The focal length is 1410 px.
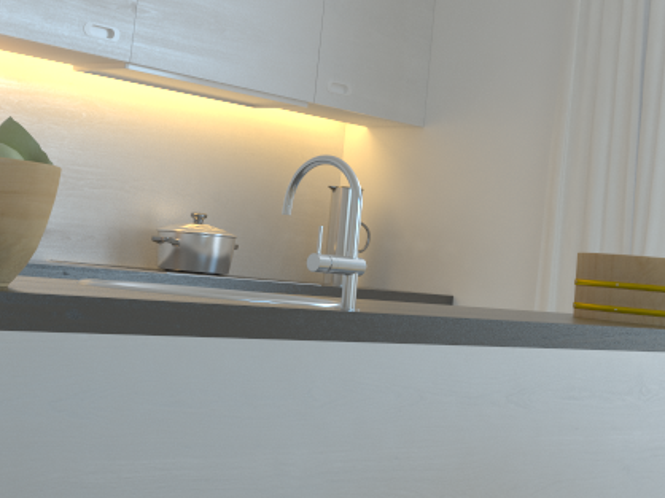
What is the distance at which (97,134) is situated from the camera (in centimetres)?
457

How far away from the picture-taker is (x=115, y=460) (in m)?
1.63

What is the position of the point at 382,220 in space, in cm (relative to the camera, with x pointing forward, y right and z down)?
(529, 19, -11)

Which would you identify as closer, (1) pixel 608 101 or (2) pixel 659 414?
(2) pixel 659 414

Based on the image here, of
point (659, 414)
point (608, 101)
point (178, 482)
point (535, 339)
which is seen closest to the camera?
point (178, 482)

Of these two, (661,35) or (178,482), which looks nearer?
(178,482)

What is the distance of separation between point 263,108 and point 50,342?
11.9ft

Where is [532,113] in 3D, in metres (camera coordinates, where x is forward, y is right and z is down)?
(4.87, 0.70, -0.47)

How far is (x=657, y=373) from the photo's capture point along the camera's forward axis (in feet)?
8.29

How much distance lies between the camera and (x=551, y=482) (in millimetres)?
2285

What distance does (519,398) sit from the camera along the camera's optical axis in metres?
2.21

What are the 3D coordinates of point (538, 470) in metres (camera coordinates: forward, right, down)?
(2.26, 0.32, 0.34)

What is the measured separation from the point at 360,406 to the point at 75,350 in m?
0.49

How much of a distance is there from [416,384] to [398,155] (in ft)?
10.8

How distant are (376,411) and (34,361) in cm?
57

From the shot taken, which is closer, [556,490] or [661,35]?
[556,490]

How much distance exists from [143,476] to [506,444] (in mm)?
715

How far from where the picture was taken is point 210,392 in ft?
5.66

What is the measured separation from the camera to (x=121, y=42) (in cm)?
412

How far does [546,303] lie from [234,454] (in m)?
3.03

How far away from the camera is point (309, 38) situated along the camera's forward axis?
185 inches

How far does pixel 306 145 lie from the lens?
5.29 metres

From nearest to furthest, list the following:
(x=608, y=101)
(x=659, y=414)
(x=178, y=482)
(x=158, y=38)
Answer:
(x=178, y=482), (x=659, y=414), (x=158, y=38), (x=608, y=101)
